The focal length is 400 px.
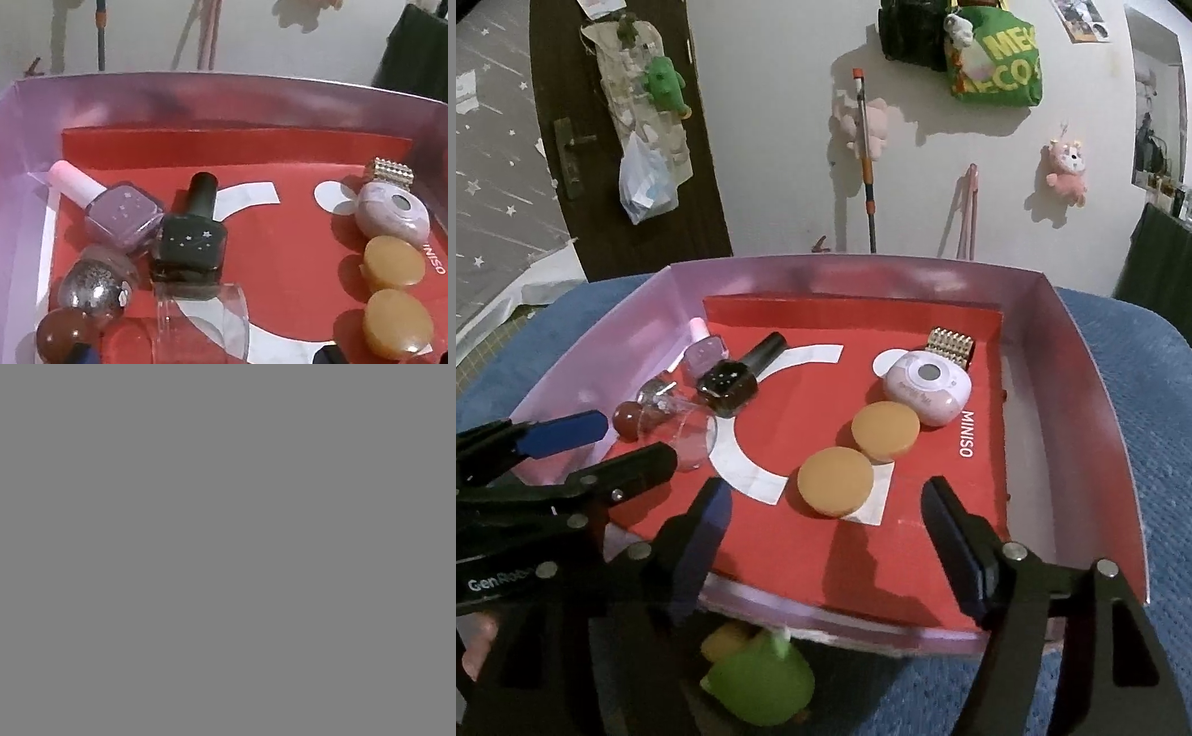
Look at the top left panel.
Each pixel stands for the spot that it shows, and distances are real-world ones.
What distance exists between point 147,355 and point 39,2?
52.80 inches

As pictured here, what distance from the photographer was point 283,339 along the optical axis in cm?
17.4

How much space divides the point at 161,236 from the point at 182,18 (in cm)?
128.1

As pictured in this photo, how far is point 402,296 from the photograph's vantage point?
7.20 inches

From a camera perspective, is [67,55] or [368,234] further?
[67,55]

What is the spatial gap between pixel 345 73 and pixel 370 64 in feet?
0.407

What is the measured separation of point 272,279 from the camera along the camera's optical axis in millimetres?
203

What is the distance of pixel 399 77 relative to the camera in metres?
1.496

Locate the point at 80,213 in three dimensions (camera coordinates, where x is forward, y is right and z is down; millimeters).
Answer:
(220, -83, 17)

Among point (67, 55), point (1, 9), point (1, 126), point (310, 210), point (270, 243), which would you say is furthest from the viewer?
point (67, 55)

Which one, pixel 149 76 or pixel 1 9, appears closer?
pixel 149 76

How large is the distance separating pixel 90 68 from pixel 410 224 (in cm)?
134.7

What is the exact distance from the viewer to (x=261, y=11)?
135.6 centimetres

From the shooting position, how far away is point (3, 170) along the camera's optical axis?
0.190 m

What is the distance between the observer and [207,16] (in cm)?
132.3

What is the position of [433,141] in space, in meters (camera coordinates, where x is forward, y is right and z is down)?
(0.295, 0.171, -0.039)

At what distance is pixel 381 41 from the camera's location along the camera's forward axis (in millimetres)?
1514

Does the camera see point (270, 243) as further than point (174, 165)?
No

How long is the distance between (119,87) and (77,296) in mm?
129

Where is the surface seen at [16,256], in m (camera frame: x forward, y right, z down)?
(0.186, -0.110, 0.036)

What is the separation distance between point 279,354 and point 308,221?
0.324ft

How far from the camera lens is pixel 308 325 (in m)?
0.182

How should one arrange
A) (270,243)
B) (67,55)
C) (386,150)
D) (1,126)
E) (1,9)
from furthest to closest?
(67,55), (1,9), (386,150), (270,243), (1,126)
